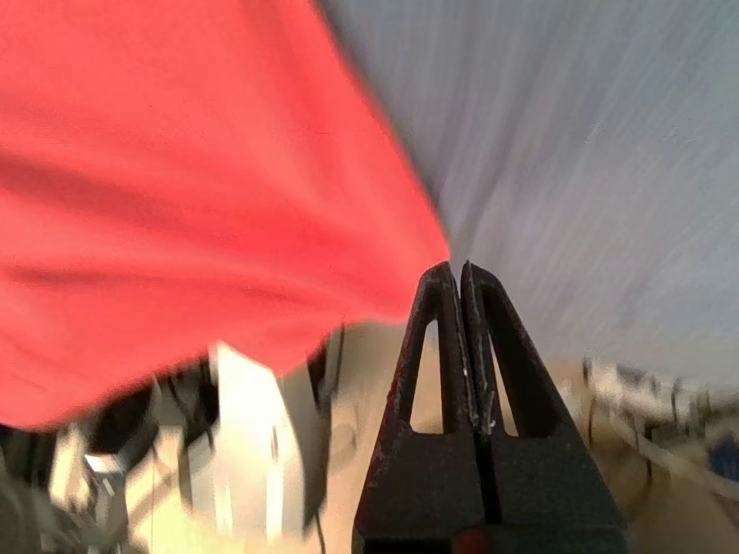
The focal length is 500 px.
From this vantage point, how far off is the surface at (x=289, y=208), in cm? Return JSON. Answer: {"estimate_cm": 12.9}
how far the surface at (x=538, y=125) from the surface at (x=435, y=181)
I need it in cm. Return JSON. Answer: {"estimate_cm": 2.8}
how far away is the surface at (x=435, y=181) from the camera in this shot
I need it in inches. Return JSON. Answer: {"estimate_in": 4.9}
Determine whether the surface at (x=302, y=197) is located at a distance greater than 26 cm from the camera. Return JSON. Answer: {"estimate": false}
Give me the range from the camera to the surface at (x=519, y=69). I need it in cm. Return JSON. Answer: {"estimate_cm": 11.0}
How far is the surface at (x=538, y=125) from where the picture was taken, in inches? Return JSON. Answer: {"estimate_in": 4.6}
